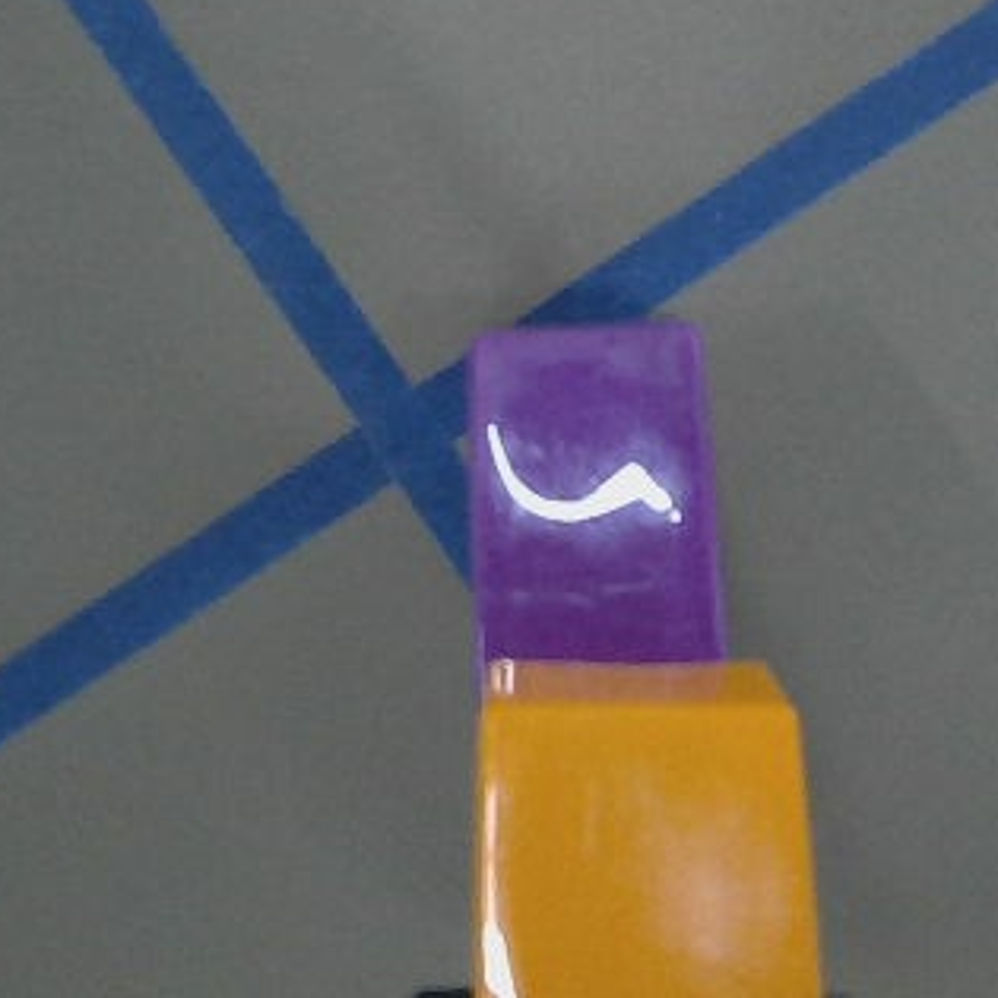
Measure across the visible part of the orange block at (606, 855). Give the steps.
Real span ≈ 3.2 cm
Opposite edges: (476, 855), (809, 855)
Span in the image = 809 - 476 = 333 px
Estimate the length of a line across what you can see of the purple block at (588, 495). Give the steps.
Real span ≈ 3.0 cm
Opposite edges: (473, 501), (713, 490)
Span in the image = √((713 - 473)² + (501 - 490)²) = 240 px
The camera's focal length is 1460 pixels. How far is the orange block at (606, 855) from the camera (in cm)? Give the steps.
Distance from the camera = focal length × real span / span in the image = 1460 × 3.2 / 333 = 14.0 cm
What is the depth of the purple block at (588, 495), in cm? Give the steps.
Distance from the camera = focal length × real span / span in the image = 1460 × 3.0 / 240 = 18.2 cm
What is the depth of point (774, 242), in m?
0.211
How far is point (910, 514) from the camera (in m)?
0.210
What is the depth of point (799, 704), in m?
0.212
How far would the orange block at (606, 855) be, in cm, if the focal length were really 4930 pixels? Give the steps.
Distance from the camera = focal length × real span / span in the image = 4930 × 3.2 / 333 = 47.4 cm
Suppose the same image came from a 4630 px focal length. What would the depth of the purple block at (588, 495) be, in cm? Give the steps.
Distance from the camera = focal length × real span / span in the image = 4630 × 3.0 / 240 = 57.9 cm
